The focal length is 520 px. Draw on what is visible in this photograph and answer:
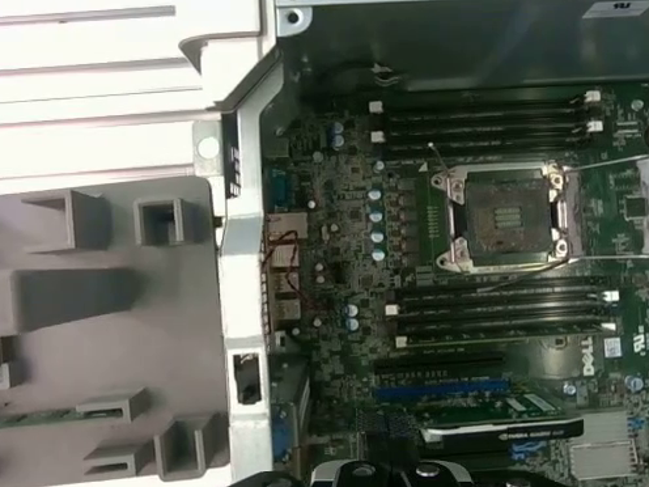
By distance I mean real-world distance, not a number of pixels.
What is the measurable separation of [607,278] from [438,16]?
0.722 ft

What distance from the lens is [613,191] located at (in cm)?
35.2

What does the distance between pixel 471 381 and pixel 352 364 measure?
82mm

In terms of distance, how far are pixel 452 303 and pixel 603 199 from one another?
130mm

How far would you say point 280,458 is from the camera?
0.768ft

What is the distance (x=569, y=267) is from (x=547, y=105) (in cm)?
11.5

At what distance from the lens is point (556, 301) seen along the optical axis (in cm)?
34.8

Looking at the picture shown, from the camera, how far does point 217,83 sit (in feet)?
0.703

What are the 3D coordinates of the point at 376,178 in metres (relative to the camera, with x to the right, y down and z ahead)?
(0.036, -0.045, 0.358)

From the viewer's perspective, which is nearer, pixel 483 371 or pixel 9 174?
pixel 483 371

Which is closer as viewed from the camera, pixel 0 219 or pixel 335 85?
pixel 335 85

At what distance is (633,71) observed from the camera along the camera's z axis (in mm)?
338

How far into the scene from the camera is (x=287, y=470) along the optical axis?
0.242 m

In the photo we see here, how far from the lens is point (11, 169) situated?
15.23 inches

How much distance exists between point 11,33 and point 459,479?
434mm

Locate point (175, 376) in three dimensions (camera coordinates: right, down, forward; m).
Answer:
(-0.104, 0.094, 0.373)

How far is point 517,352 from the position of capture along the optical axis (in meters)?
0.351

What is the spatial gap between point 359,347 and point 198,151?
187 mm

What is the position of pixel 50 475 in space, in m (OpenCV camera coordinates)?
(-0.192, 0.163, 0.373)

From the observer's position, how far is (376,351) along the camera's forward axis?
35.5cm

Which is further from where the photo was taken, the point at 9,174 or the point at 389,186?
the point at 9,174
